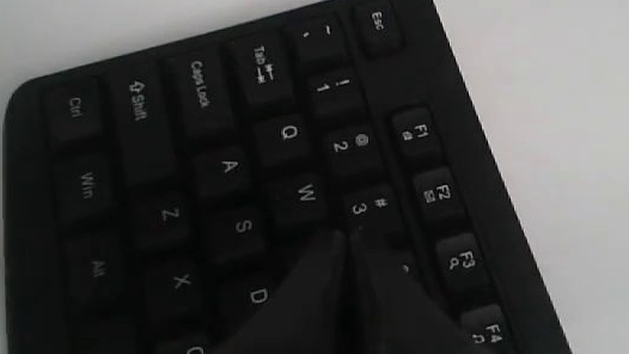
shift to point the gripper at the keyboard near column 173, row 168	Left by 1.9 in, up by 0.3 in
depth of the keyboard near column 173, row 168	6.7 in
